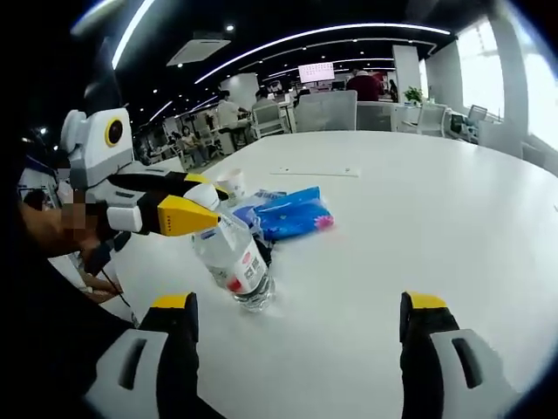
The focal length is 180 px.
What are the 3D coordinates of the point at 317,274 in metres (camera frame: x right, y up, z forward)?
(0.045, -0.108, 0.312)

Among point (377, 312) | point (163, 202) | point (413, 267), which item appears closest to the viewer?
point (163, 202)

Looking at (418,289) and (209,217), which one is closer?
(209,217)

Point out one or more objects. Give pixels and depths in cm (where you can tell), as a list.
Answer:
- desk (418, 209): 40.8 cm
- clear bottle (233, 258)
- blue packet (292, 214): 41.3 cm

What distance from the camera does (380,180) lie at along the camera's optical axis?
0.58 m

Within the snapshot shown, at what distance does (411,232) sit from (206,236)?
1.288 ft

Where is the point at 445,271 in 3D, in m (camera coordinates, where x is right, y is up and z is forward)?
(0.285, -0.107, 0.242)

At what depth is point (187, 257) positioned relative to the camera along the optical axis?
1.315ft

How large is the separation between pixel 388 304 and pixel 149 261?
58.1 cm

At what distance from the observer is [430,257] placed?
11.04 inches

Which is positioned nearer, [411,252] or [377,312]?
[377,312]

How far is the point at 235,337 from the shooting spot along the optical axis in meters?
0.23

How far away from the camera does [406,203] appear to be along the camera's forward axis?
0.44 m

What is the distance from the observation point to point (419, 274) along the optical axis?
25.7 centimetres

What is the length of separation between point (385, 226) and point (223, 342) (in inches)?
15.61

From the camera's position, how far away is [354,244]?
1.169ft

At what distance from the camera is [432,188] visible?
487 millimetres

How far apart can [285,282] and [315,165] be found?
23.44 inches
